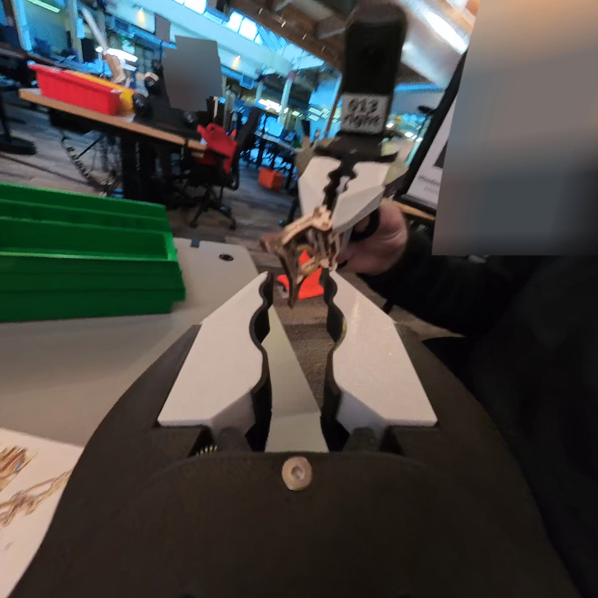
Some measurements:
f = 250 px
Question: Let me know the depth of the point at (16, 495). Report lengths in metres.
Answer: Somewhere near 0.192 m.

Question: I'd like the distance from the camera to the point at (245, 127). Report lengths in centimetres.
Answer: 225.1 cm, roughly.

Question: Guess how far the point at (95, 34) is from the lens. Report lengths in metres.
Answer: 2.174 m, roughly.

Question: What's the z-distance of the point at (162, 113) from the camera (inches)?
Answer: Looks like 54.0 in.

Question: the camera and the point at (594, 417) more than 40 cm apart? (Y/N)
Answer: N

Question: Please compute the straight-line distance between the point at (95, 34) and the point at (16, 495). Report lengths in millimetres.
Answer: Straight line: 3505 mm.

